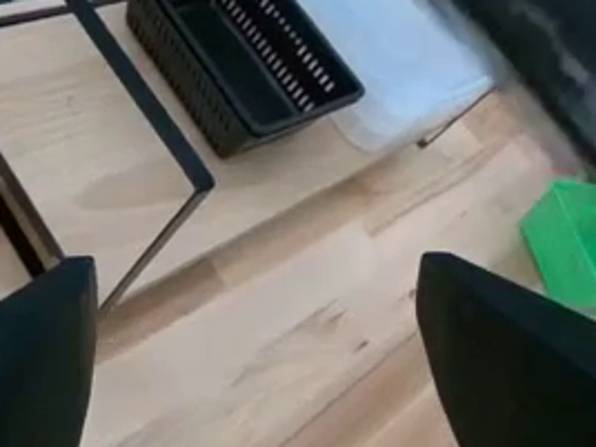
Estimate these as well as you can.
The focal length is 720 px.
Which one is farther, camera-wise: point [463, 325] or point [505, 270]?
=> point [505, 270]
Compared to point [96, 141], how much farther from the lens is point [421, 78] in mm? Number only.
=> 87
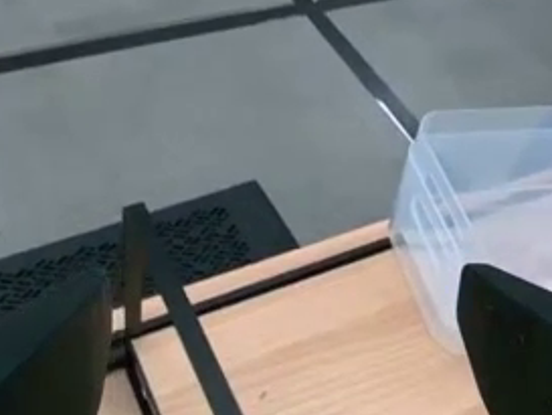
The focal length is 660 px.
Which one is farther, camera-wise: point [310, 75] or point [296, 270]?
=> point [310, 75]
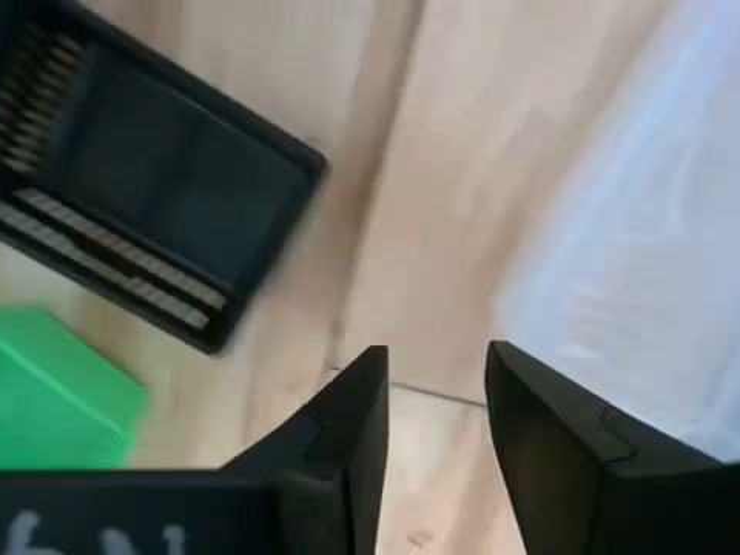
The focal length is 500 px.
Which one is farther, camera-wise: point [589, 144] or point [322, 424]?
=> point [589, 144]
